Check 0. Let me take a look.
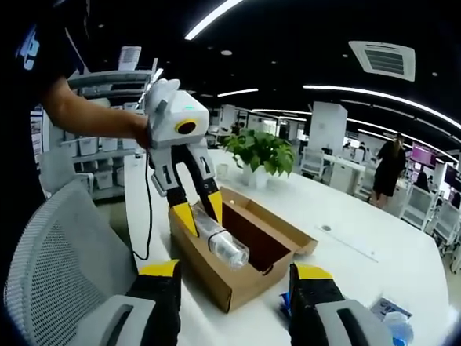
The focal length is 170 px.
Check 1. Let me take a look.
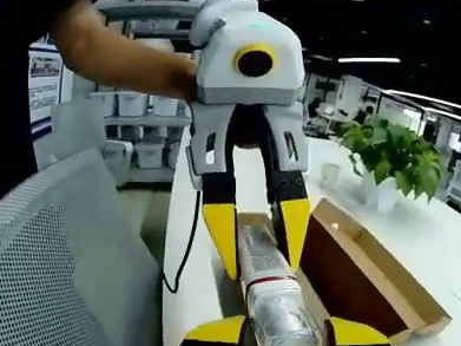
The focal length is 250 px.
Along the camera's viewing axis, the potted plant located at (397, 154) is sixty-one centimetres out.
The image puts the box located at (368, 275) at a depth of twenty-eight centimetres.
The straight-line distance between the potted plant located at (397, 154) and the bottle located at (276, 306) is sixty-nine centimetres.
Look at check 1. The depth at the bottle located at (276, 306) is ten centimetres.
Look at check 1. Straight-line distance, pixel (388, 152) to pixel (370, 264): thirty-seven centimetres.
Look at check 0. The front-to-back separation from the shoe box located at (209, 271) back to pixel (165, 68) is three hundred thirty-one centimetres.
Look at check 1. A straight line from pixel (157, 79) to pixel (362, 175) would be seventy-two centimetres long.
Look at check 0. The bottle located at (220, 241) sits seventeen centimetres from the camera.
